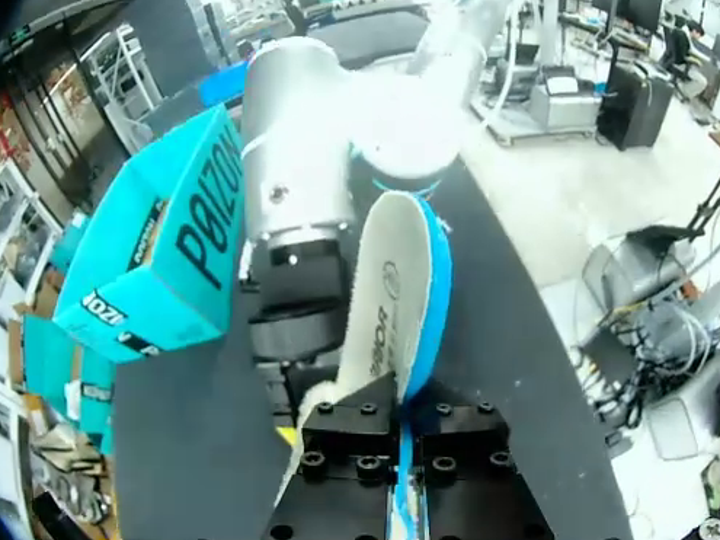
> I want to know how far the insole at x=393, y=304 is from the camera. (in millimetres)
115 millimetres
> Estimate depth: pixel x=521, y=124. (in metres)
1.580 metres
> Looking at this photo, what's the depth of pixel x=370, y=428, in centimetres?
7.6 centimetres
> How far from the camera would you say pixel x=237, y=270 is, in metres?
0.440 metres
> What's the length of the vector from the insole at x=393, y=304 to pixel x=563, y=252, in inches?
52.1 inches
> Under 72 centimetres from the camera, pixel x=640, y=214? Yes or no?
no
